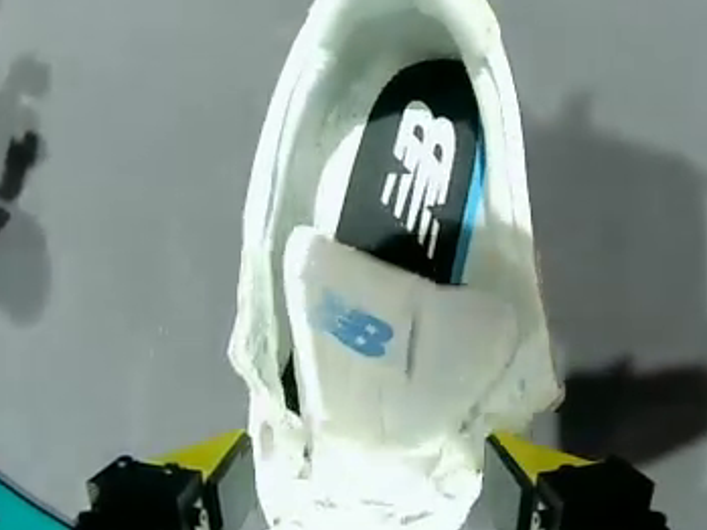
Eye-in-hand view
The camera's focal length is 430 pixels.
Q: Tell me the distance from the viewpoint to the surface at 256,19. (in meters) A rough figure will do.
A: 0.21 m
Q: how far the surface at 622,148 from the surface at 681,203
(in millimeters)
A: 48 mm
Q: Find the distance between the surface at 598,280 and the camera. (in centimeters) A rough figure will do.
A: 20 cm
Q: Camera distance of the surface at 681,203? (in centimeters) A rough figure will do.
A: 19 cm
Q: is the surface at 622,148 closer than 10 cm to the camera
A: nope
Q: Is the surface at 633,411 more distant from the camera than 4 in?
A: yep
